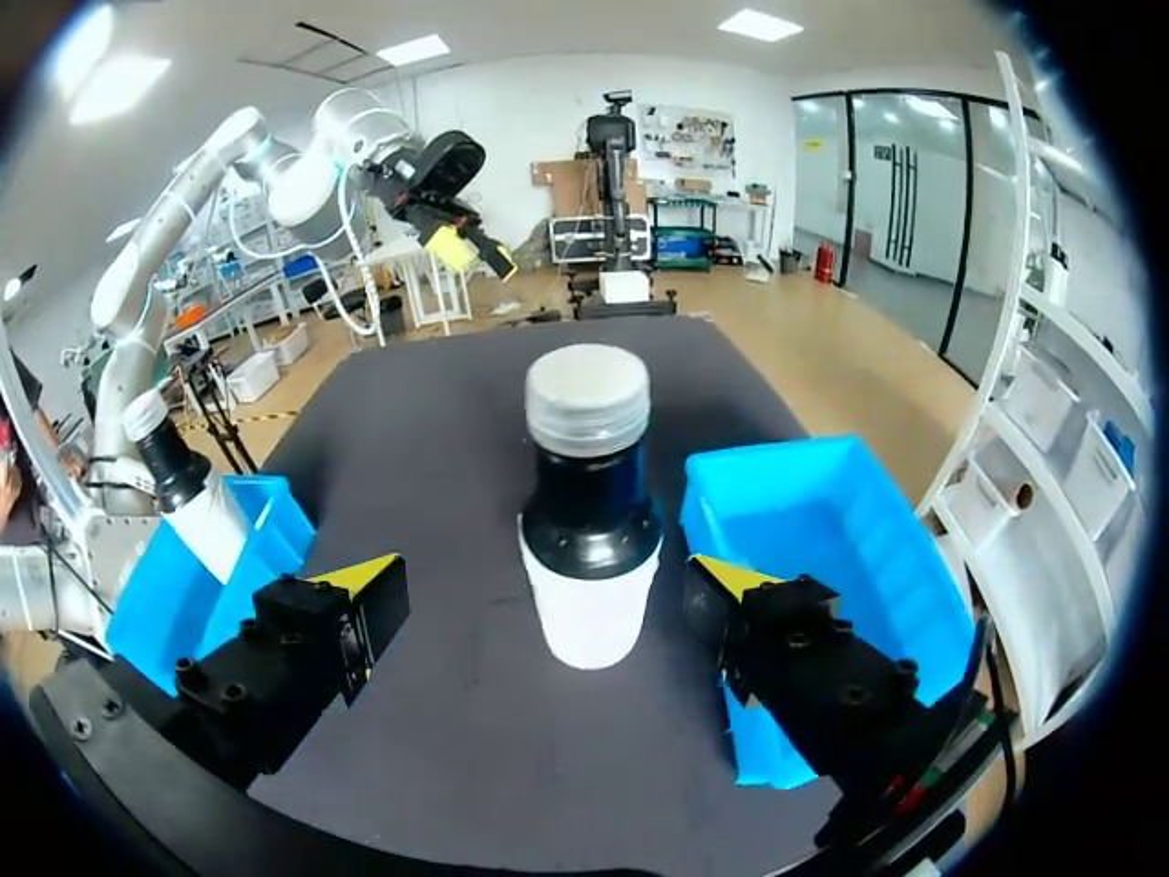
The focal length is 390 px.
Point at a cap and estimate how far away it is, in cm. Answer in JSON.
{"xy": [587, 391], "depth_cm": 11.6}
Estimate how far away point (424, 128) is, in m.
3.174
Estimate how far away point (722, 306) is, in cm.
281.0
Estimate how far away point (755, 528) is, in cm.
28.4
